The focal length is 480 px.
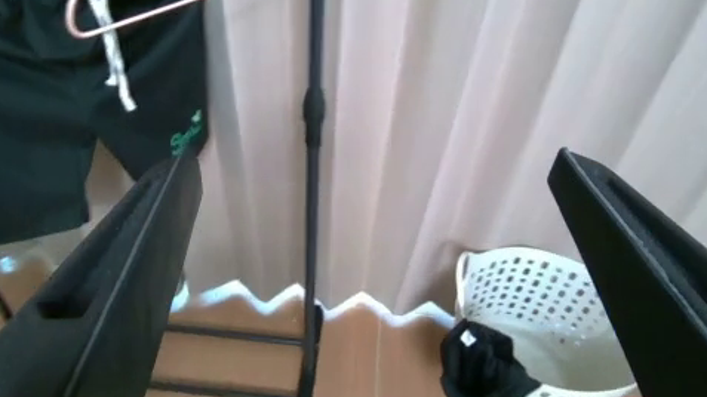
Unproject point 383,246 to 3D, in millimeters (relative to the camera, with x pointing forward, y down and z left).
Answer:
(1219, 122, -75)

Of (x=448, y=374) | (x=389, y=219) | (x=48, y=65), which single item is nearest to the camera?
(x=48, y=65)

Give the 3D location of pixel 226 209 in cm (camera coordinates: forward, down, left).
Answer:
(117.7, 2.7, 31.6)

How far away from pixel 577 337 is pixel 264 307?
2.787ft

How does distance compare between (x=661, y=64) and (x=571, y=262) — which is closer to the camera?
(x=661, y=64)

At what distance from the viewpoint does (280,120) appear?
98.3cm

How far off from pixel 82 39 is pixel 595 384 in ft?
4.078

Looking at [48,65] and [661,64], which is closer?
[48,65]

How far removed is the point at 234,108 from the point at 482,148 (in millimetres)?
494

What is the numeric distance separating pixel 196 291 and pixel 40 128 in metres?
0.781

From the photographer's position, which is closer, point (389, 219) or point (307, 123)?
point (307, 123)

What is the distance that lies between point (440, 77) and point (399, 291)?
2.074 feet

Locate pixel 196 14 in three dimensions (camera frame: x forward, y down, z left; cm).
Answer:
(71.7, -28.3, 24.1)

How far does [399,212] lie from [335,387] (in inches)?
19.12

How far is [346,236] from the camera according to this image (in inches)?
45.41

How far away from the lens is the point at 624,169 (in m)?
0.954

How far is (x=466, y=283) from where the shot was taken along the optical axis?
42.28 inches

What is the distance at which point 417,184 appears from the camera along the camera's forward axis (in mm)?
1029

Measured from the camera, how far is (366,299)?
1392 millimetres

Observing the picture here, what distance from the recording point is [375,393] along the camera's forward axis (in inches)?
48.04

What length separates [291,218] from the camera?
1.199 metres

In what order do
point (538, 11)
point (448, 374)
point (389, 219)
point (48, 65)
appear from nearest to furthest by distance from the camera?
1. point (48, 65)
2. point (538, 11)
3. point (448, 374)
4. point (389, 219)

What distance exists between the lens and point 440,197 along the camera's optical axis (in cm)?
104.6
